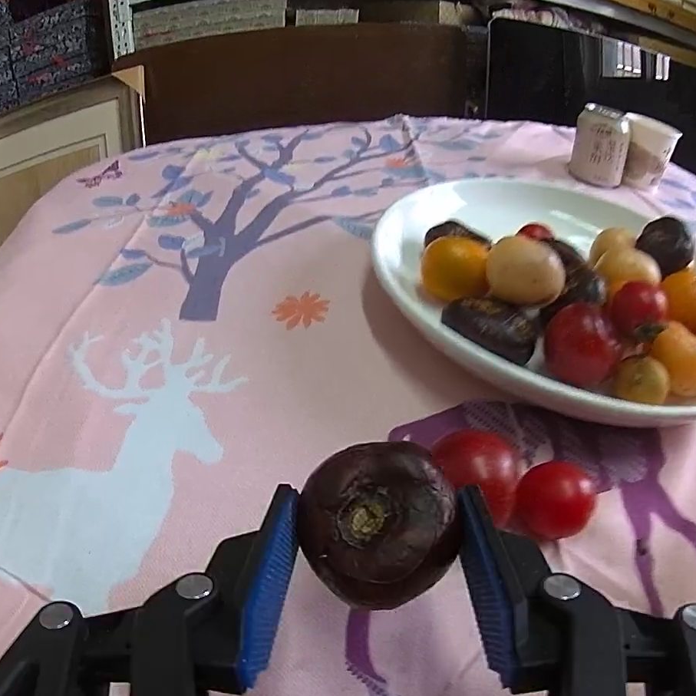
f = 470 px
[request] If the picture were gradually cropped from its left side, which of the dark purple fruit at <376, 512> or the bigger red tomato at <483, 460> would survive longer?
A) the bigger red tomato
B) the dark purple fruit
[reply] A) the bigger red tomato
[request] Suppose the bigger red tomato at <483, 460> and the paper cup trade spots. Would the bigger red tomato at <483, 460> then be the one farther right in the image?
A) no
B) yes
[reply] B) yes
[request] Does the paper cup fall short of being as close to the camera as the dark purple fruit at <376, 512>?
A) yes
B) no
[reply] A) yes
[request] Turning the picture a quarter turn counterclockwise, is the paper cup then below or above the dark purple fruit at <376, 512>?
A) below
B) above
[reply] B) above
